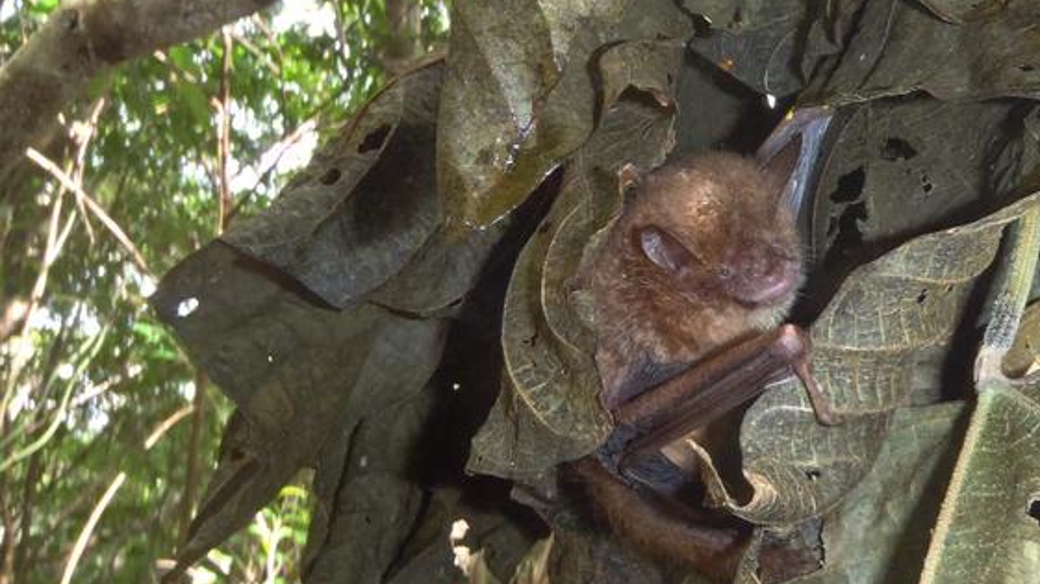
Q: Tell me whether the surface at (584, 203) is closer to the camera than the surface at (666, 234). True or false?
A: True
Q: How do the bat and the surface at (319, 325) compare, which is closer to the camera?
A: The surface at (319, 325)
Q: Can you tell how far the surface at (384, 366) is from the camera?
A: 8.6in
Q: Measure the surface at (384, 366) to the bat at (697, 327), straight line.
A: 2.0in
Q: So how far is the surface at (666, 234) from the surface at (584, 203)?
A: 2.7in
